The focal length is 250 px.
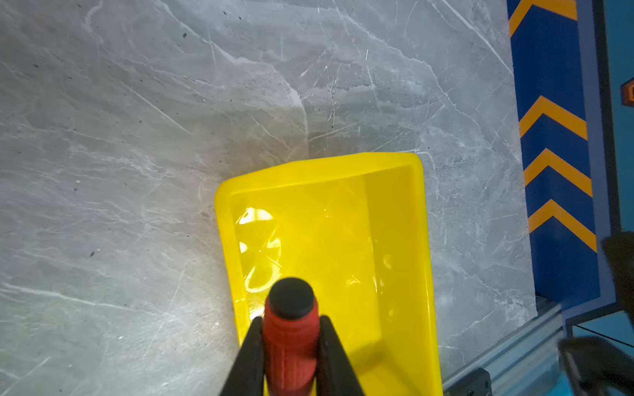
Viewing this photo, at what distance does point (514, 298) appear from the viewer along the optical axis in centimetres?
45.1

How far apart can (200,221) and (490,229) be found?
1.371 ft

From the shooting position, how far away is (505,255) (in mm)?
438

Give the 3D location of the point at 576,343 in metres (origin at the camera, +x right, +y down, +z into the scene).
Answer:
(0.112, 0.059, 0.124)

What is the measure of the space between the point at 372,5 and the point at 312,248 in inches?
11.01

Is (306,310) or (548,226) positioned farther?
(548,226)

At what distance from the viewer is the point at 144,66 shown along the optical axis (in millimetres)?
202

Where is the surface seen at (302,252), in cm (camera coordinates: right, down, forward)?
(-1.7, 5.3, 27.3)

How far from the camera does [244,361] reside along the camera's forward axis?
0.233 ft

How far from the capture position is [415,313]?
0.274m

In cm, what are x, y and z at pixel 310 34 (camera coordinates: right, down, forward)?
(-0.9, -16.8, 27.1)

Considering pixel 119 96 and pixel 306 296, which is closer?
pixel 306 296

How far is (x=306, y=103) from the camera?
272 millimetres

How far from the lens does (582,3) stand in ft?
1.317

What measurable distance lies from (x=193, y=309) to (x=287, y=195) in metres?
0.133

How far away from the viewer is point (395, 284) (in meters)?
0.293

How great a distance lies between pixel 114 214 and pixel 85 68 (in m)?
0.113

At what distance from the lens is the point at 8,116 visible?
0.165 meters

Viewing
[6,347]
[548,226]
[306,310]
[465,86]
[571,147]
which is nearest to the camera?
[306,310]

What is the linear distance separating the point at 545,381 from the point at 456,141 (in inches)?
17.29

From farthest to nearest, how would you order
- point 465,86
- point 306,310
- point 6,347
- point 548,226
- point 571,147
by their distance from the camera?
1. point 548,226
2. point 571,147
3. point 465,86
4. point 6,347
5. point 306,310

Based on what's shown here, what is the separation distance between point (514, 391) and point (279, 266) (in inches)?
18.25

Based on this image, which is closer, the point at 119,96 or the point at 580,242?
the point at 119,96
